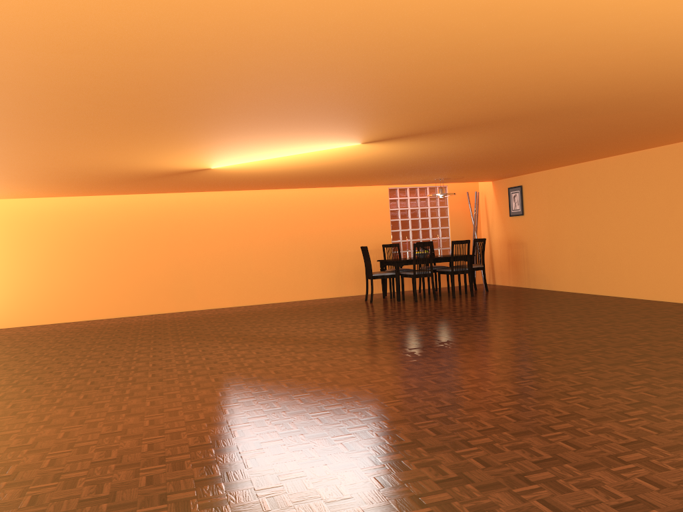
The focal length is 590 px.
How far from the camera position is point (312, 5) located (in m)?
2.00

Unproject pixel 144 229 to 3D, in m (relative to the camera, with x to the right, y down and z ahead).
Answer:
(-2.85, -0.38, 8.56)

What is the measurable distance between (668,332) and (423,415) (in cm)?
285

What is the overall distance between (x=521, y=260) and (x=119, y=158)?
6290mm

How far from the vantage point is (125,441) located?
9.47 ft

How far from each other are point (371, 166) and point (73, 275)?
4.60m

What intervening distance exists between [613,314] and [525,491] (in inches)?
172

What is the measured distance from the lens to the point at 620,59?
2907mm

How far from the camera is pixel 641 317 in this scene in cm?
559

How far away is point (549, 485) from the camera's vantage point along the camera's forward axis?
2096mm

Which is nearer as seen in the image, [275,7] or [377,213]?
[275,7]

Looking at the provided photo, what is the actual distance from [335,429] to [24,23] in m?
2.12

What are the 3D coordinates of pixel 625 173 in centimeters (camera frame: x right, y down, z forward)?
(336, -98, 700)

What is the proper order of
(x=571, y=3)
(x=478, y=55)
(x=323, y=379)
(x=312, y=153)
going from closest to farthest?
(x=571, y=3)
(x=478, y=55)
(x=323, y=379)
(x=312, y=153)

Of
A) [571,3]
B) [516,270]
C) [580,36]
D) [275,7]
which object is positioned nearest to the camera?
[275,7]

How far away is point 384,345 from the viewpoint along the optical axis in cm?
502

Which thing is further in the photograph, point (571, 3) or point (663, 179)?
point (663, 179)

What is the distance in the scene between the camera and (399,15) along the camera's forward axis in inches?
84.4

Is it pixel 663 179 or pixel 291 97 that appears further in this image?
pixel 663 179

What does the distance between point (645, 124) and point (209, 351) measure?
419cm

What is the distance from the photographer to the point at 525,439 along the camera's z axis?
8.43 feet

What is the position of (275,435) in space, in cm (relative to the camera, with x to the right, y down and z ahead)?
(-31, 86, 284)

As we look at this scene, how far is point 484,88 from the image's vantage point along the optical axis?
3.33 m
